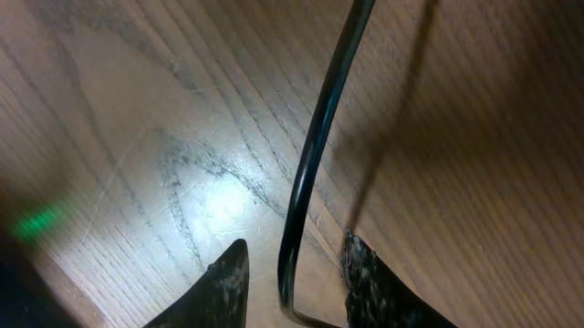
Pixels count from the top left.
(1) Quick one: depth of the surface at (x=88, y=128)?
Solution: Maybe 16.0 centimetres.
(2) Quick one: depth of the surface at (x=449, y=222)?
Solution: Maybe 13.3 centimetres.
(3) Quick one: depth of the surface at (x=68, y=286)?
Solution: Maybe 20.2 centimetres.
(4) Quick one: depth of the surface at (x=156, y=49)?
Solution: Maybe 13.9 centimetres.
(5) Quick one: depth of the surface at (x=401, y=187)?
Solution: Maybe 13.3 centimetres.
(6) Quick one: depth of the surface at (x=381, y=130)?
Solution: Maybe 12.8 centimetres.
